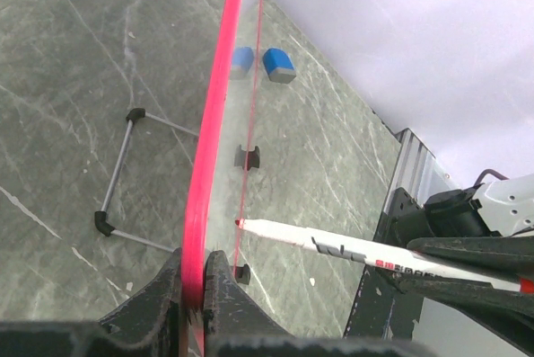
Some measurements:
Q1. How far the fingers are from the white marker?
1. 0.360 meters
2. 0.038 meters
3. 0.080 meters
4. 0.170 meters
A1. 3

